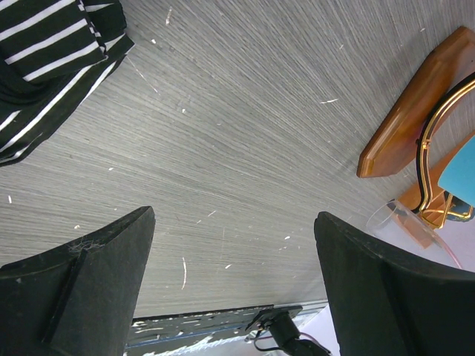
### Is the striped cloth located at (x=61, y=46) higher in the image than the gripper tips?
yes

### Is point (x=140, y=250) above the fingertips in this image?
no

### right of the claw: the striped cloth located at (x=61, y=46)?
no

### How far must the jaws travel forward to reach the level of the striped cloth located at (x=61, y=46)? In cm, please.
5 cm

